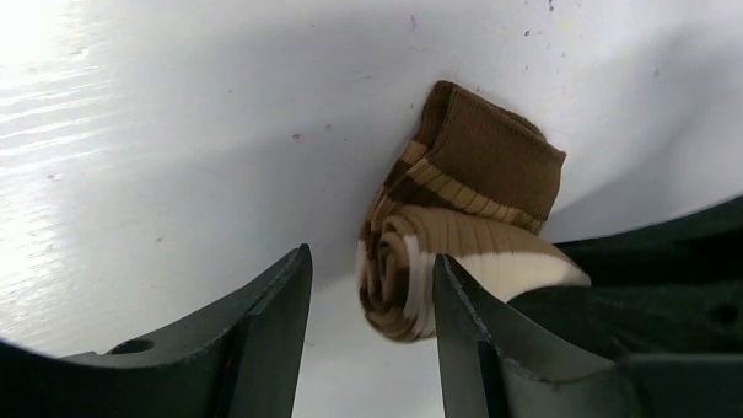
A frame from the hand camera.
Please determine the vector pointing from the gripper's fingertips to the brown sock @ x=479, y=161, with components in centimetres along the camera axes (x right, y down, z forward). (3.8, -3.3, 2.5)
